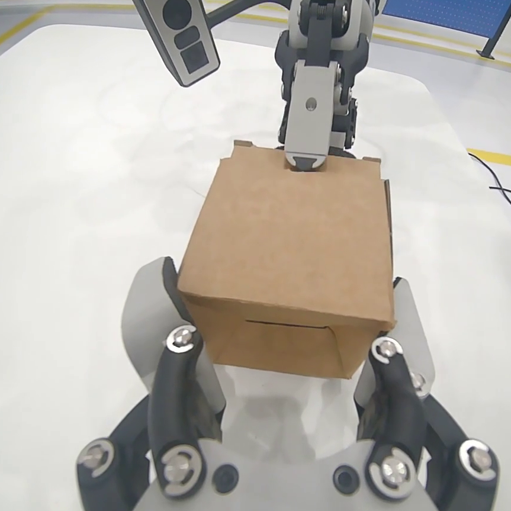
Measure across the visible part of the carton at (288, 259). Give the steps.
True size: about 7.8 cm
Opposite edges: (187, 247), (392, 273)
Size in the image = sqrt((392 - 187)^2 + (273 - 247)^2) = 207 px
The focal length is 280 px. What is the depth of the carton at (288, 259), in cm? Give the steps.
Distance from the camera = focal length * true size / size in the image = 280 * 7.8 / 207 = 10.6 cm
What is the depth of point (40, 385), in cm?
14.3
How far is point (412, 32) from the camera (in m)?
2.396
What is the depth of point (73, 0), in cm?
204.6
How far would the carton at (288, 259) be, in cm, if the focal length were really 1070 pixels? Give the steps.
Distance from the camera = focal length * true size / size in the image = 1070 * 7.8 / 207 = 40.3 cm
